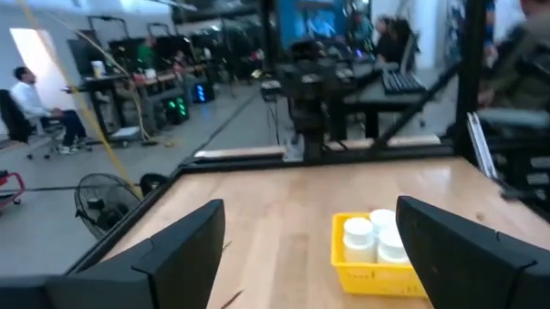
The straight-line distance between the basket at [370, 272] and the surface at [222, 87] is 4.69 m.
In this photo, of the basket at [370, 272] and the surface at [97, 227], the one closer to the camera is the basket at [370, 272].
Between the surface at [323, 134] and the surface at [120, 65], the distance is 4.43 m.
By my estimate, the surface at [222, 87] is 4.77 m from the camera.
The surface at [323, 134] is at a depth of 0.75 m.
The direct distance between the surface at [82, 263] and the surface at [170, 117] works out to 4.34 m.
The surface at [120, 65] lies at roughly 4.29 m from the camera.
The distance between the lens and the surface at [170, 117] is 4.54 m.
